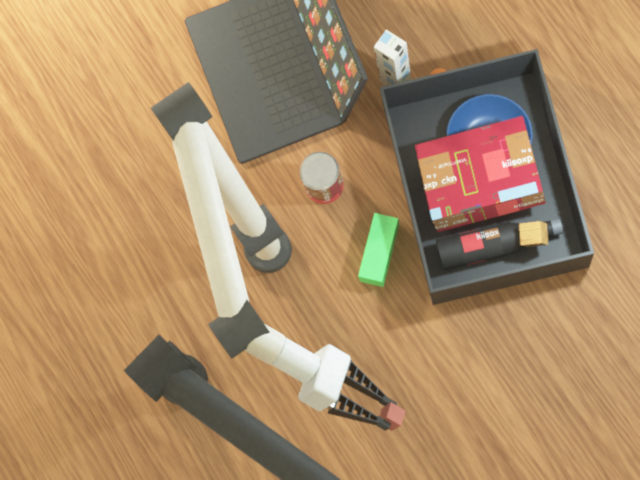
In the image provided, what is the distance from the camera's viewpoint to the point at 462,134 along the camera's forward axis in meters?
2.888

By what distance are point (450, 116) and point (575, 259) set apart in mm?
392

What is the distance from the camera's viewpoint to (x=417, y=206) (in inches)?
116.88

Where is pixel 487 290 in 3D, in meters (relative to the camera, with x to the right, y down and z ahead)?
(0.311, 0.094, 2.905)

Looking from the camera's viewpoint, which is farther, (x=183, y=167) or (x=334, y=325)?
(x=334, y=325)

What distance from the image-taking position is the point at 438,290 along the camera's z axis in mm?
2809

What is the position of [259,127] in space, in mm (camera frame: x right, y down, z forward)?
(-117, -217, 3026)

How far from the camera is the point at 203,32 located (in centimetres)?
308.3

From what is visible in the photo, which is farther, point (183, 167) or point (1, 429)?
point (1, 429)

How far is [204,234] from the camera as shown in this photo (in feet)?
8.017

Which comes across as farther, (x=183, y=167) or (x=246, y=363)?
(x=246, y=363)

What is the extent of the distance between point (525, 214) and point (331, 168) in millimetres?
379

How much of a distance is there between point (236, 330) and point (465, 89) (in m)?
0.833

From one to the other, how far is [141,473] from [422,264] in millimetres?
652

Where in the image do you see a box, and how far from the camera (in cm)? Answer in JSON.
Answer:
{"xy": [479, 174], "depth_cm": 285.2}

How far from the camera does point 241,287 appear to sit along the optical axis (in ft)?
8.032

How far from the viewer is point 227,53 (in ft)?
10.065

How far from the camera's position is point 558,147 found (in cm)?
289.6
